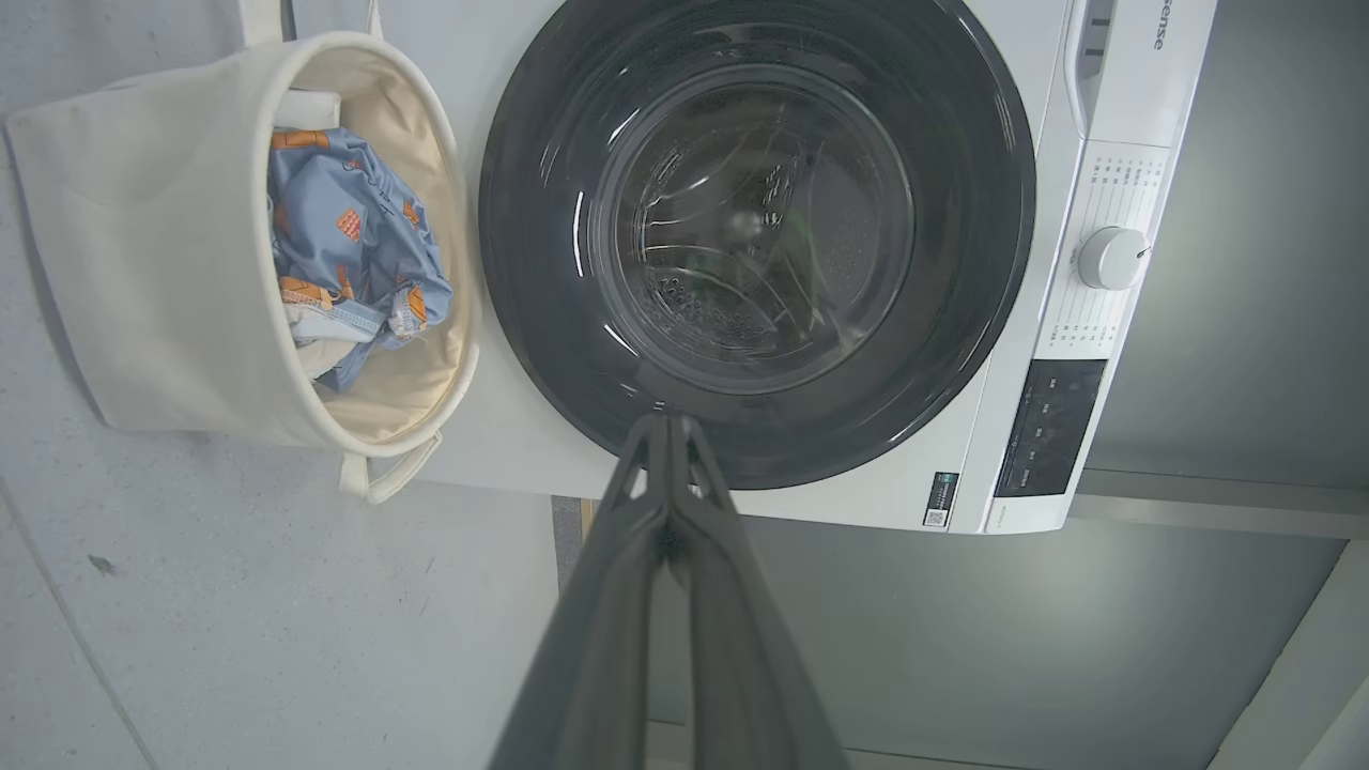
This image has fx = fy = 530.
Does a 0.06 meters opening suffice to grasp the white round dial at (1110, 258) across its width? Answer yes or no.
yes
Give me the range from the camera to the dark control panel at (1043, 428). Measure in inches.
19.6 inches
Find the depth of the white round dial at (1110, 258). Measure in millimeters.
424 millimeters
